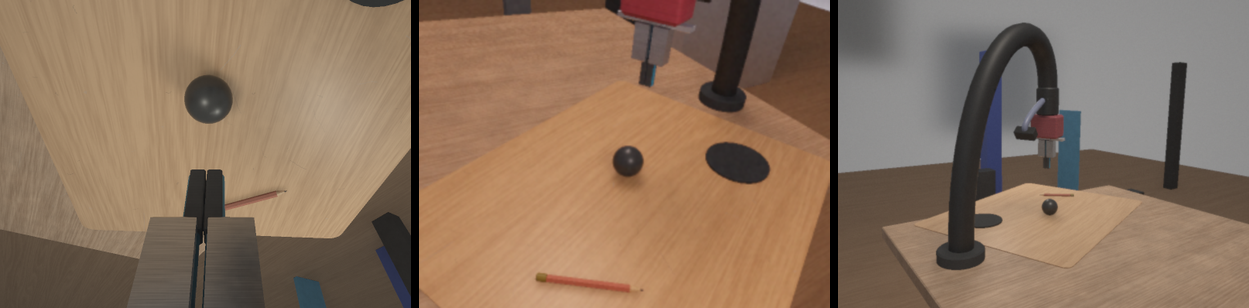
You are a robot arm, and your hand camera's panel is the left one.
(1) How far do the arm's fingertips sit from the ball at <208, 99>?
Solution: around 8.9 cm
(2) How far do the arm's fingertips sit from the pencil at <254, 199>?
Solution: around 23.2 cm
